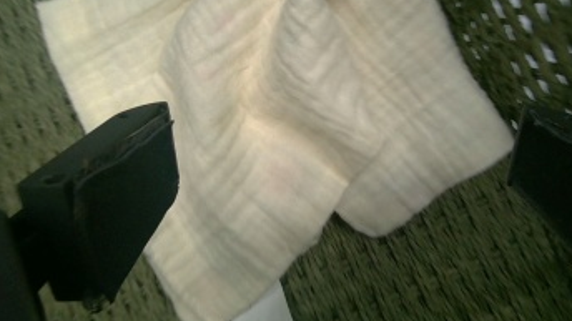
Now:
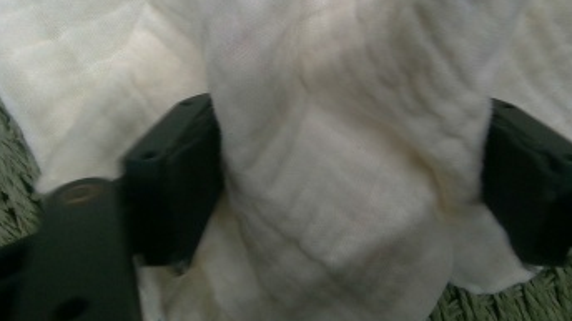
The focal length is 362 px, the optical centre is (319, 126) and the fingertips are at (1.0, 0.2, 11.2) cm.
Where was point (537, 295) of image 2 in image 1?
[423, 233]
